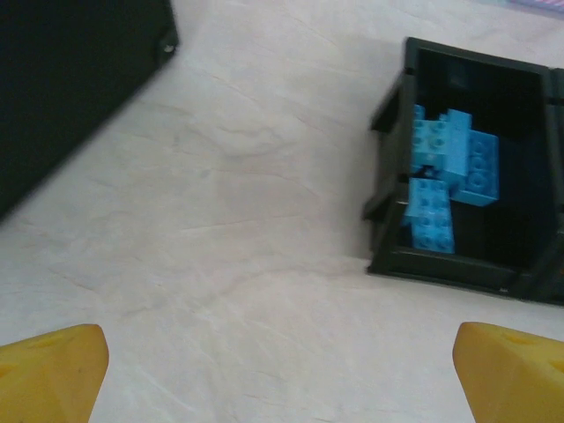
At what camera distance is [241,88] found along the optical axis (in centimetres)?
33.2

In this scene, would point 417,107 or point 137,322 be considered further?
point 417,107

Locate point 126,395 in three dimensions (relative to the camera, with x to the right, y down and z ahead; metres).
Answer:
(-0.106, 0.128, 0.240)

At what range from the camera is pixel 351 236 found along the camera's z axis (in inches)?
11.55

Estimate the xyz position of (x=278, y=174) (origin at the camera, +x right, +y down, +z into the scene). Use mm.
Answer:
(2, -34, 306)

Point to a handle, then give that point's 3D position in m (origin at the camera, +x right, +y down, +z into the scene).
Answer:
(71, 79), at (-0.143, -0.093, 0.238)

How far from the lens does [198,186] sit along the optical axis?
0.30 meters

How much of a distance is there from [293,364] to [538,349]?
0.680 ft

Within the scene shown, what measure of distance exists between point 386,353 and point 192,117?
10.20 inches

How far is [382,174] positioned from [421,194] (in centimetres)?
3.6

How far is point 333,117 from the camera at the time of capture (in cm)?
33.0

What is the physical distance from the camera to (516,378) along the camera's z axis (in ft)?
0.23

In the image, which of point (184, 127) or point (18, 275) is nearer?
point (18, 275)

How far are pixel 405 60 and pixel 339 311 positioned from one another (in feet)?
0.65

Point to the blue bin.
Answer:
[388,212]

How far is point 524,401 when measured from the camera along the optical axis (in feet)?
0.23

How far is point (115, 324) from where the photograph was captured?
0.835ft

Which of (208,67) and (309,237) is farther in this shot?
(208,67)

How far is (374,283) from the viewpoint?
0.927ft
